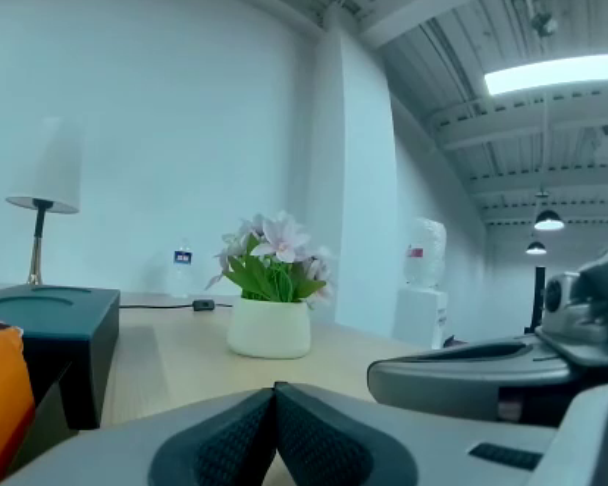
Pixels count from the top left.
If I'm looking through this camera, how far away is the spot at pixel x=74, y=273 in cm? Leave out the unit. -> 50.5
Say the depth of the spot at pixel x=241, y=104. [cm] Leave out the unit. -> 96.9
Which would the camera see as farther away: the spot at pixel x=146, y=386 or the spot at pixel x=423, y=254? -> spot at pixel x=423, y=254
